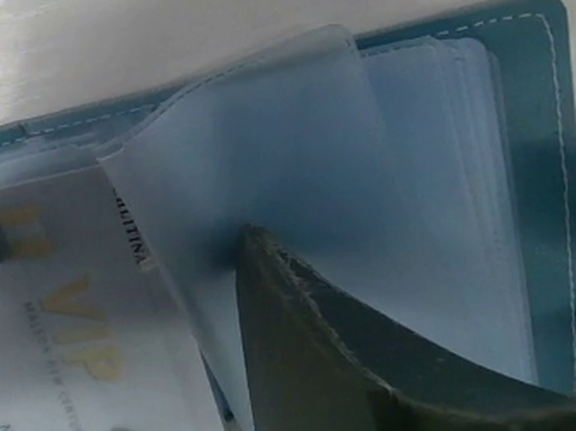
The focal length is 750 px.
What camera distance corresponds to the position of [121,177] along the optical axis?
137 mm

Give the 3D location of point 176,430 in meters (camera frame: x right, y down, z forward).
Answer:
(-0.026, 0.048, 0.171)

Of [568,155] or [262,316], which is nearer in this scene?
[262,316]

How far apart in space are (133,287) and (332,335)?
0.069 m

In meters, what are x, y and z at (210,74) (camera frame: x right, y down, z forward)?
(-0.015, -0.026, 0.139)

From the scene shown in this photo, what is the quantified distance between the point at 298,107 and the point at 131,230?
40mm

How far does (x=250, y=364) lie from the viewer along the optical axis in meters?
0.132

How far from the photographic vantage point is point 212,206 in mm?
145

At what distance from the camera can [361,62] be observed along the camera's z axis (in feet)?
0.445

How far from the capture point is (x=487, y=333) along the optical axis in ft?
0.536

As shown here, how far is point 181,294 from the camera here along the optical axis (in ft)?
0.499

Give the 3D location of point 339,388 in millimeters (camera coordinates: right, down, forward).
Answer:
(5, 17, 77)

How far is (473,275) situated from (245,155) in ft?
0.167

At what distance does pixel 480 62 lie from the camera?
0.139m

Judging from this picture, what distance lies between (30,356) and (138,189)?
4.8 centimetres

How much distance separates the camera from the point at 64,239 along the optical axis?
5.59 inches

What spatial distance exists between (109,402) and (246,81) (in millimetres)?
79

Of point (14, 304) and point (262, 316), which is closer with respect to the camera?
point (262, 316)

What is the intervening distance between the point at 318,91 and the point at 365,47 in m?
0.012

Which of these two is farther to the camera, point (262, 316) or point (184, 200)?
point (184, 200)

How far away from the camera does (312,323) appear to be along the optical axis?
94 millimetres
